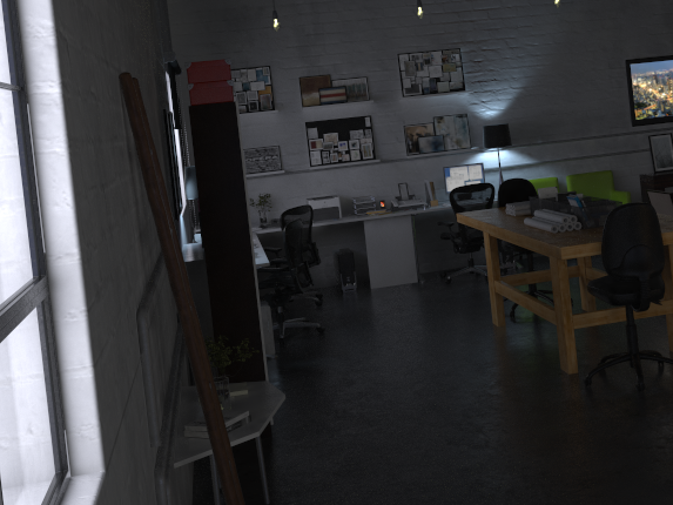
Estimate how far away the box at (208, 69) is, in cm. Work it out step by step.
Edges: (186, 73), (230, 69)
Physical size ≈ 26.7 cm
Size in the image = √((230 − 186)² + (73 − 69)²) = 44 px
Focal length ≈ 1040 px
Depth = focal length × physical size ÷ size in the image = 1040 × 26.7 ÷ 44 = 631.1 cm
